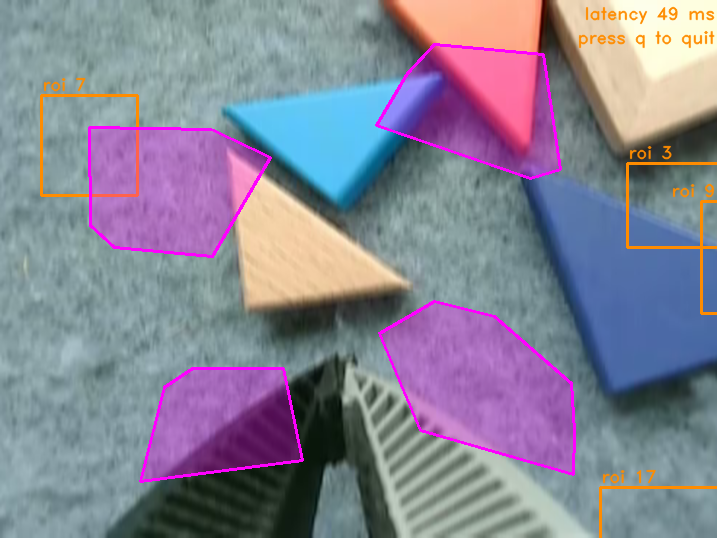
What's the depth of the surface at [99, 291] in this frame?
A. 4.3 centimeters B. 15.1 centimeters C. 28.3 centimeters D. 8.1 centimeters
B
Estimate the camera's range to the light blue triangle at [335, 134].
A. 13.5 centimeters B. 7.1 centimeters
A
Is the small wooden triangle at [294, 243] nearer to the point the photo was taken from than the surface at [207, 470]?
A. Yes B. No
B
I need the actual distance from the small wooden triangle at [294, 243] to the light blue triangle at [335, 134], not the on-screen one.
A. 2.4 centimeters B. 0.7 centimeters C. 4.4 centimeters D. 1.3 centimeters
A
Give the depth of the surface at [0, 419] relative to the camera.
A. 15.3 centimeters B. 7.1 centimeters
A
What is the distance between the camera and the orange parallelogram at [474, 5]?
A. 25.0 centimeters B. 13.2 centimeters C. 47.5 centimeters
B
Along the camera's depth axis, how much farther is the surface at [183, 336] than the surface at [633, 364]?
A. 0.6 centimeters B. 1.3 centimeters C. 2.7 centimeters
C
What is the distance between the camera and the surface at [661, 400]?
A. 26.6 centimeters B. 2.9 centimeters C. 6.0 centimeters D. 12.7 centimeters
D
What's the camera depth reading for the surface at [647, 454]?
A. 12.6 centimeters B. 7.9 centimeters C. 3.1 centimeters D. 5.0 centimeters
A
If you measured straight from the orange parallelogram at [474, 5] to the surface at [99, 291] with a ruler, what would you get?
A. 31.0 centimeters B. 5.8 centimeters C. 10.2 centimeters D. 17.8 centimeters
C
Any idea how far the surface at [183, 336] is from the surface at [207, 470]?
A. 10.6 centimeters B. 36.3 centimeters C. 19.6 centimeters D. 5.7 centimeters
D
